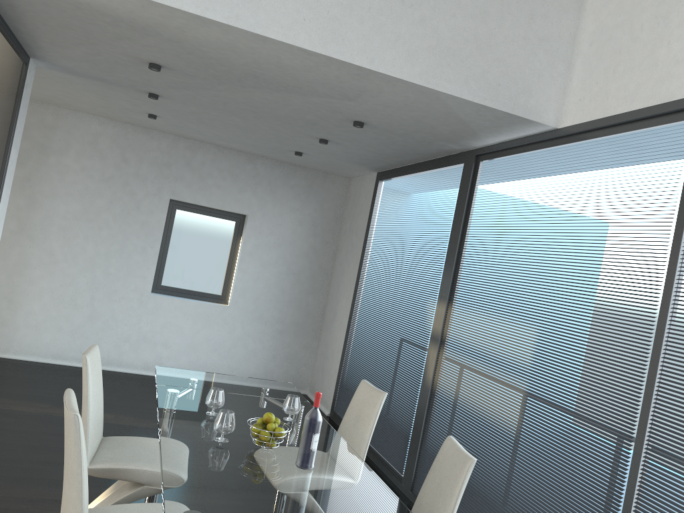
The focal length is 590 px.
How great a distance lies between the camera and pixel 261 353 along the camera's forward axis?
7068 millimetres

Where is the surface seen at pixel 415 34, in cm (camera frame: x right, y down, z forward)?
(41, -123, 329)

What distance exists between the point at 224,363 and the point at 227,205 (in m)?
1.84

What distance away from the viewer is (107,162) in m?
6.44

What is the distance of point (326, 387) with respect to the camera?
669 cm

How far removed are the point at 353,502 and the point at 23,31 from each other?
3522 millimetres

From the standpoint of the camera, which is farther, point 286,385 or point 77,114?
point 77,114

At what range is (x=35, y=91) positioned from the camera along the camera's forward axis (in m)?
5.68

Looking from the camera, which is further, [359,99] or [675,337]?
[359,99]

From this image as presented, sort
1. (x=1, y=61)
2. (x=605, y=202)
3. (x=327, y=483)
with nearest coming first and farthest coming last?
(x=327, y=483)
(x=605, y=202)
(x=1, y=61)

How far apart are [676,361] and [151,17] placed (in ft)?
9.89

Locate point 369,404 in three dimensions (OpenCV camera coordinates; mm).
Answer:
(156, 854, 3419)

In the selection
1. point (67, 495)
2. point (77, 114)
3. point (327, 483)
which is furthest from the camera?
point (77, 114)

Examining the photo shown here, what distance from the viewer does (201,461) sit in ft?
7.82

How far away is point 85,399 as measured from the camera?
2.82 meters

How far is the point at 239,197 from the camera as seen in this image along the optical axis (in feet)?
22.6

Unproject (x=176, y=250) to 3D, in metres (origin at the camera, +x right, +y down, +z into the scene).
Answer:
(-1.93, -0.07, 6.92)

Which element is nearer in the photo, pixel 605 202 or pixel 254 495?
pixel 254 495

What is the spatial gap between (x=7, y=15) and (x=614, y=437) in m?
4.06

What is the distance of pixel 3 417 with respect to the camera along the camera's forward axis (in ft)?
14.7

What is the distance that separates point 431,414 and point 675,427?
209 cm

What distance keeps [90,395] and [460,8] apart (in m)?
2.85

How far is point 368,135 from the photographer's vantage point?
4.81 meters
